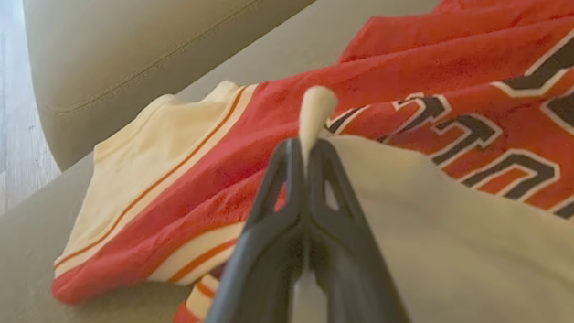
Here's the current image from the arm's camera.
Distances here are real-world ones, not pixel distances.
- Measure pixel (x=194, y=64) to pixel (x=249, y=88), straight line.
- About 28.6 centimeters apart.
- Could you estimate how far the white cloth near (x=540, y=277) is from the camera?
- 12.2 centimeters.
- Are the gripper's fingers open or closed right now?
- Closed, pinching some fabric
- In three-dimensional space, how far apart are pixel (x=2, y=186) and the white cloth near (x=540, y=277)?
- roughly 123.9 centimeters
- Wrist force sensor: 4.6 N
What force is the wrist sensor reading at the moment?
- The wrist force sensor reads 4.6 N.
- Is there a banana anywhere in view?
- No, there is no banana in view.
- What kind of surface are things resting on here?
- A greyish-beige cushioned seat
